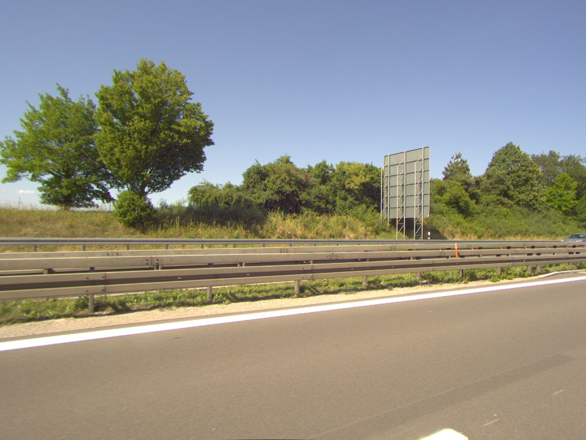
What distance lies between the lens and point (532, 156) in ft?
222

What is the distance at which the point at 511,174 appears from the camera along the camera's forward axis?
5601cm

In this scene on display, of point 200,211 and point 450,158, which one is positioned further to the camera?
point 450,158

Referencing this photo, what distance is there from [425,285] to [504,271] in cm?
442

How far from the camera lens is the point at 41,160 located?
25.1m

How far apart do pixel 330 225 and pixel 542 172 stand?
53166 millimetres

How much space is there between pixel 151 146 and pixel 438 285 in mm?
17597

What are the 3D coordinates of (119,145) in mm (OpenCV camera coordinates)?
(-11078, -4604, 22552)

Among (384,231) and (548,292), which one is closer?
(548,292)

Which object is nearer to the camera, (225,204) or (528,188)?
(225,204)

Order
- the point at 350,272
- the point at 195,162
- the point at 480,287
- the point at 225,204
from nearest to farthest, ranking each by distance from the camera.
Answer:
the point at 350,272 → the point at 480,287 → the point at 195,162 → the point at 225,204

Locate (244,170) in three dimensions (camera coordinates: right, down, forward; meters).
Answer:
(-4.23, -4.10, 30.84)

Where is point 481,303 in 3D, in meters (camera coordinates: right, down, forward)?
(3.70, 1.57, 7.30)

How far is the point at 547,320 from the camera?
6.07 m

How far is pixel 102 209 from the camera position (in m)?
24.8

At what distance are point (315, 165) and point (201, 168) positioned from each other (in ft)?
48.4

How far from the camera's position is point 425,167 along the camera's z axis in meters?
32.5

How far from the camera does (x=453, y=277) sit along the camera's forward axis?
10602mm

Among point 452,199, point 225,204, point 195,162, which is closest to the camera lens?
point 195,162

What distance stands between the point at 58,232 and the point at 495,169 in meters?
55.2

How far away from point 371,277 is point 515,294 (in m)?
3.11

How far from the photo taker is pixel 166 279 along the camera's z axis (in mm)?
6041

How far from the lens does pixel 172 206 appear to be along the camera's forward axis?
28928 millimetres
